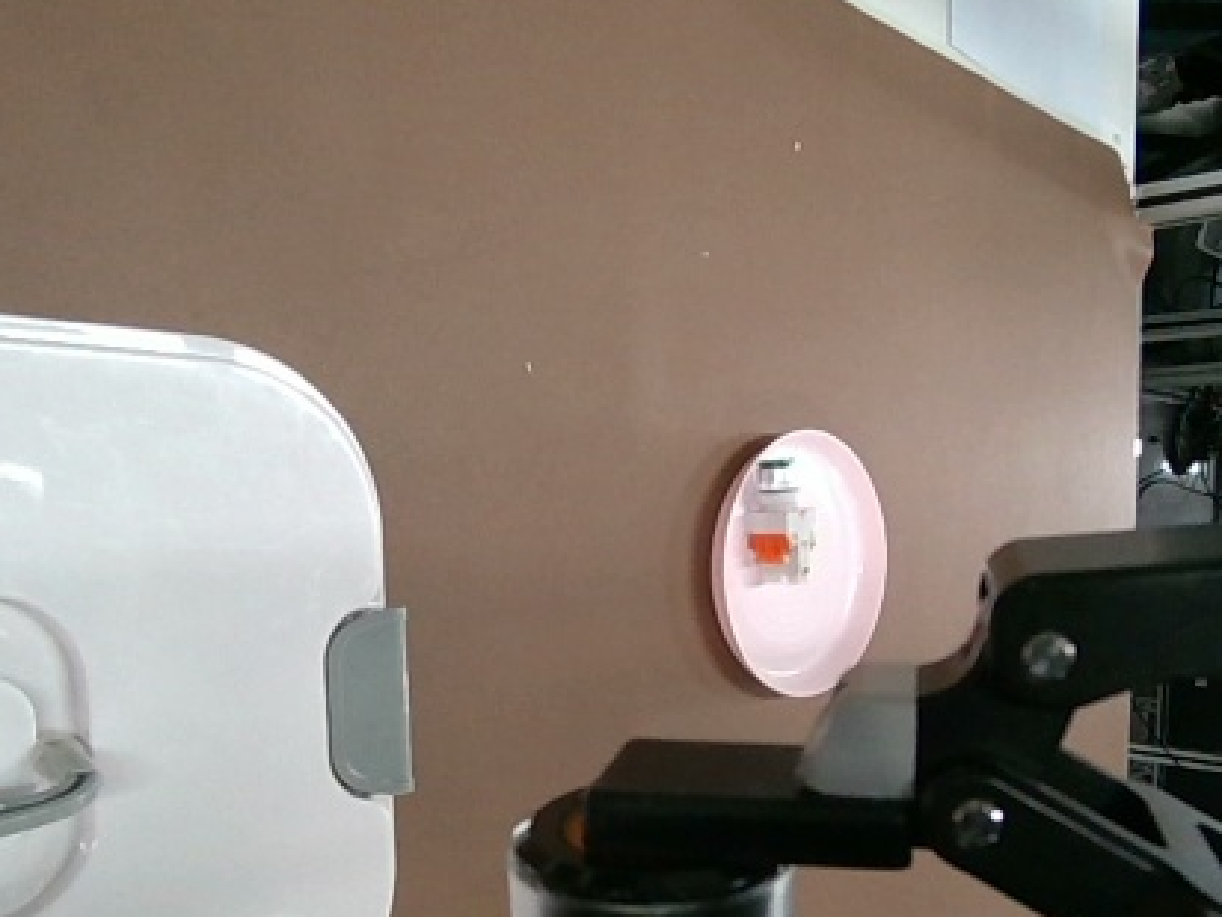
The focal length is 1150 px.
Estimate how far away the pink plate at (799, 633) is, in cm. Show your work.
Physical size ≈ 18.3 cm
Opposite edges: (799, 431), (799, 695)
Size in pixels = 695 - 431 = 264 px
Distance = focal length · physical size / size in pixels = 1150 · 18.3 / 264 = 79.7 cm
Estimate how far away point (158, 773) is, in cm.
33.7
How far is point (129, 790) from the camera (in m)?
0.332
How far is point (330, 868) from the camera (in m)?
0.381
